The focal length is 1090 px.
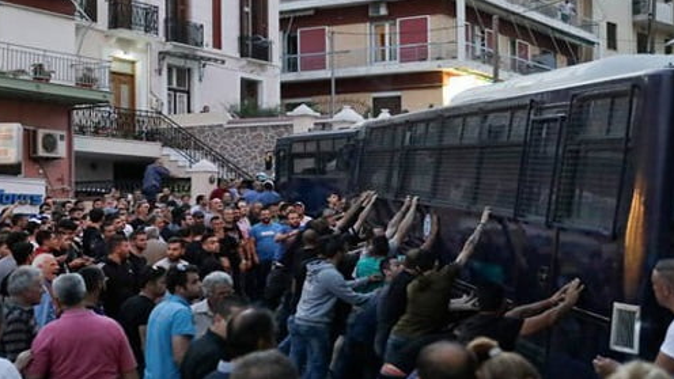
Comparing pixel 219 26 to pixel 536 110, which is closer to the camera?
pixel 536 110

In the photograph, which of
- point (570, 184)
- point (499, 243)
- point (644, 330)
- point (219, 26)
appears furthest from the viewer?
point (219, 26)

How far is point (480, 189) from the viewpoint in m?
12.0

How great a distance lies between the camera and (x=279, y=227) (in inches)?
684

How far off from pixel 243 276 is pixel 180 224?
154 cm

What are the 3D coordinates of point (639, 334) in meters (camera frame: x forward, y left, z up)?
(7.37, -2.05, -0.99)

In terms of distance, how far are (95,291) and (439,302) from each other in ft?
8.62

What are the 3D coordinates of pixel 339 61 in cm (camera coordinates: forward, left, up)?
(4803, -9, 562)

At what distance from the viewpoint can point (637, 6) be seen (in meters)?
57.5

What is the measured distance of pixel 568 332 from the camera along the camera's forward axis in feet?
28.0

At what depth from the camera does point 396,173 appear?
54.8 ft

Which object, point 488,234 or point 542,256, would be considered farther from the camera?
point 488,234

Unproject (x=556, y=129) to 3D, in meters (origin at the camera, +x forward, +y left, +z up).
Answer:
(9.80, -1.98, 0.54)

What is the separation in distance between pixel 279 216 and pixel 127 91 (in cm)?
1862

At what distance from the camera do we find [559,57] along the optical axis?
54.1 m

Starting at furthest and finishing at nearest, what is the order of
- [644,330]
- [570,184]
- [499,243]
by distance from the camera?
[499,243], [570,184], [644,330]

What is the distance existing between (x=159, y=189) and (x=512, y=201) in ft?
65.3

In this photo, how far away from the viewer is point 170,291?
8307mm

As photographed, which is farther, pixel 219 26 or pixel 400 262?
pixel 219 26

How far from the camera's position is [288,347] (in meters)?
12.2

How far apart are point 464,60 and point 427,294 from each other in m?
37.6

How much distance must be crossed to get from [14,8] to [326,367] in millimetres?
18966

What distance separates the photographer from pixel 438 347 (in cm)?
430
